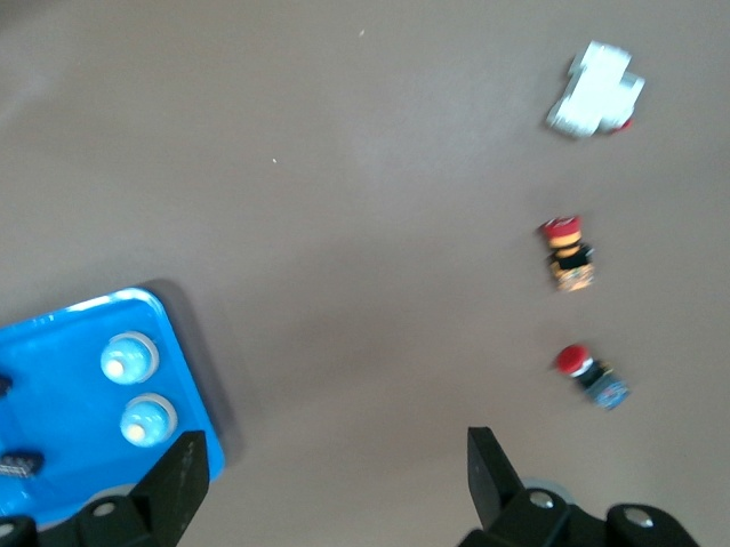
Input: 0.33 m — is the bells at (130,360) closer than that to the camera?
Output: No
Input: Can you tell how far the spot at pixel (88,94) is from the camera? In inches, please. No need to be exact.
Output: 20 in
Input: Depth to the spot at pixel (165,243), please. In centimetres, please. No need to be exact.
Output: 54 cm
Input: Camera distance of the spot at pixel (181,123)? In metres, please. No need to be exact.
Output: 0.51 m
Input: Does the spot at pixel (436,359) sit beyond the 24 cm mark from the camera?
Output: Yes
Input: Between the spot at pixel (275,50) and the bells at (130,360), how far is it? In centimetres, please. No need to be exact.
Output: 40 cm
